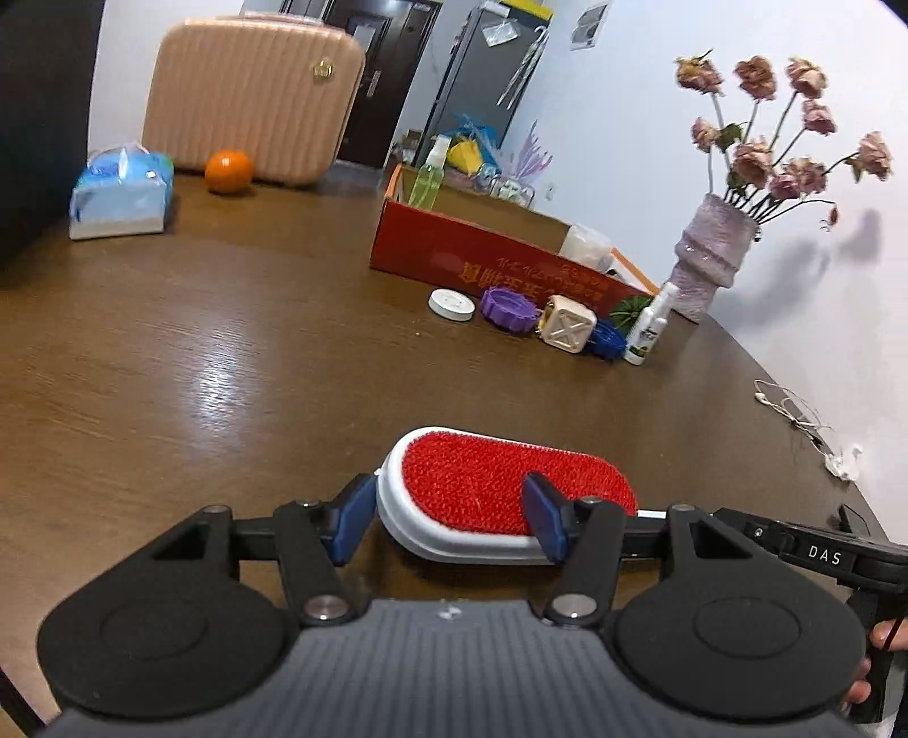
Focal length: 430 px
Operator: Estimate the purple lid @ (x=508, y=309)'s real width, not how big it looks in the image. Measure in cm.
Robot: 5.4 cm
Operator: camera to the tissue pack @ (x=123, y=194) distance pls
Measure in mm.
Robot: 272 mm
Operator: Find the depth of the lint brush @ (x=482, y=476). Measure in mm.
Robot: 157 mm
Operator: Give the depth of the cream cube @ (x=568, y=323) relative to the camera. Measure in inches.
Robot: 14.8 in
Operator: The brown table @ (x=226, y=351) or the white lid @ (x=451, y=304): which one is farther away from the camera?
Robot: The white lid
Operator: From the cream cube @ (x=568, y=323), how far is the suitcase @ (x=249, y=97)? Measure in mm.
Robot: 496 mm
